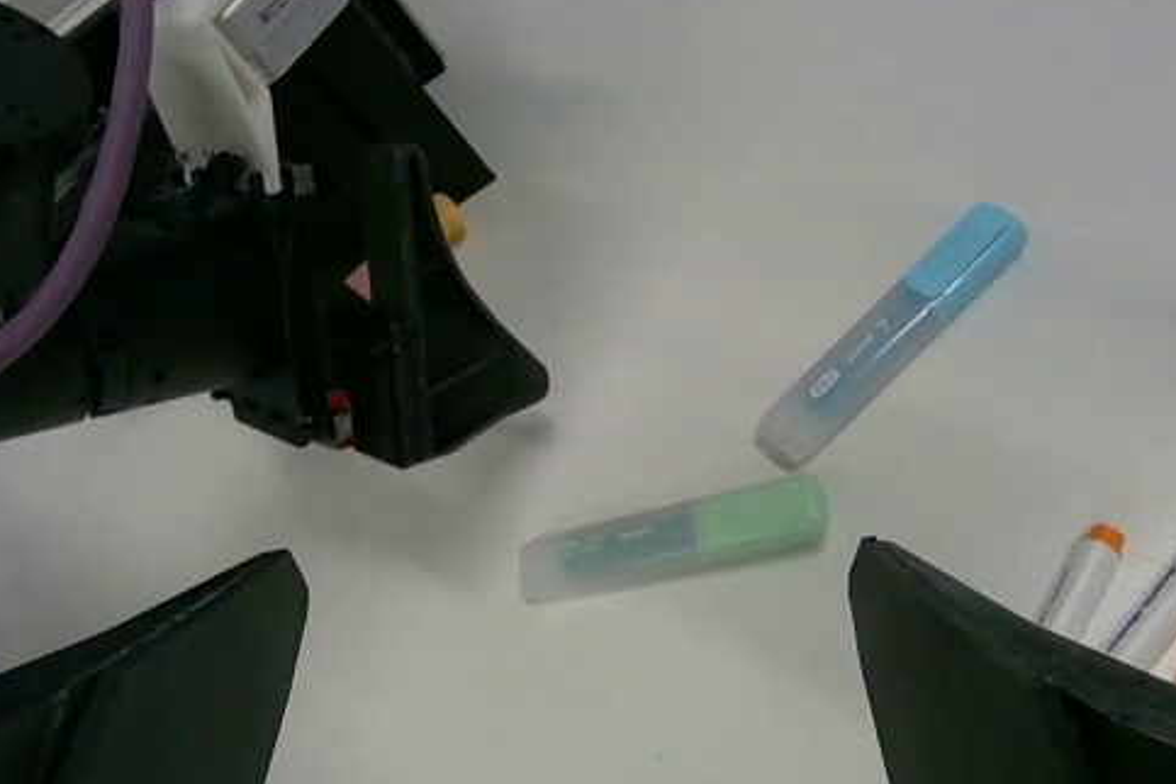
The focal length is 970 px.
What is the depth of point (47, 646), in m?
0.477
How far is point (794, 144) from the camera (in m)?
0.403
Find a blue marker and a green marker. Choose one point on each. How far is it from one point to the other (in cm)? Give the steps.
Blue marker: at (948, 278), depth ≈ 33.3 cm
Green marker: at (768, 519), depth ≈ 32.6 cm
Gap across the image ≈ 10.5 cm
Depth gap = 33.3 − 32.6 = 0.7 cm
Distance = √(gap across the image² + depth gap²) = √(10.5² + 0.7²) = 10.5 cm
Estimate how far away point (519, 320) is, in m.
0.429
